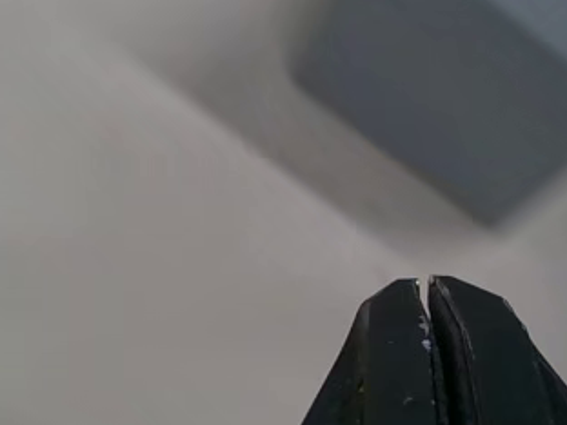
Could you estimate how far the spot at pixel <478, 400> is from the camera? -> About 6.5 cm.
What's the z-distance of the spot at pixel <517, 405> from the camera? -> About 6.4 cm.
Find out if the spot at pixel <460, 44> is farther than 10 cm from the camera
Answer yes or no. -> Yes.
distance from camera to the spot at pixel <166, 91>? -> About 20.1 cm.
Depth-wise, which is further back, the spot at pixel <549, 49> or the spot at pixel <497, 416>? -> The spot at pixel <549, 49>.
How far do you reckon the spot at pixel <517, 405> is from the spot at pixel <538, 413>? -> About 0.2 cm.
Let me check the distance from the spot at pixel <549, 49> to the spot at pixel <497, 416>. -> About 11.9 cm.
